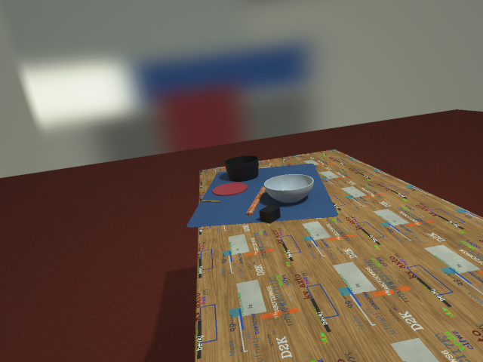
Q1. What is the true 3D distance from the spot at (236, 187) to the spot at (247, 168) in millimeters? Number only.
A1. 78

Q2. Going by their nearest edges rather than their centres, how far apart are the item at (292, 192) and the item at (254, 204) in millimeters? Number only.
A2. 28

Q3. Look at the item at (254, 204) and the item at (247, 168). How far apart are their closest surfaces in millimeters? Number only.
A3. 95

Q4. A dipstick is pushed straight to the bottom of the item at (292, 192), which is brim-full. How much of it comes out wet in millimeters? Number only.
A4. 41

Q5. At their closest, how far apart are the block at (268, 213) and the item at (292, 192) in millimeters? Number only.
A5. 41

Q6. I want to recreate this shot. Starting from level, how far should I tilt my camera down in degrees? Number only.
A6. 18

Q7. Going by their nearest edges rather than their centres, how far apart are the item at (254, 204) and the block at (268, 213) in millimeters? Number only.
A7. 36

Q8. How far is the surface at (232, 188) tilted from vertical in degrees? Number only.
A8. 90

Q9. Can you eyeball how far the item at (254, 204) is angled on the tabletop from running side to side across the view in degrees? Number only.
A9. 74

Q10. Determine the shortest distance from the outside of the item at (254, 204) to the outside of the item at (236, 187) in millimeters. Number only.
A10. 46

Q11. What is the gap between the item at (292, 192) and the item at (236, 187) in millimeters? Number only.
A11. 95

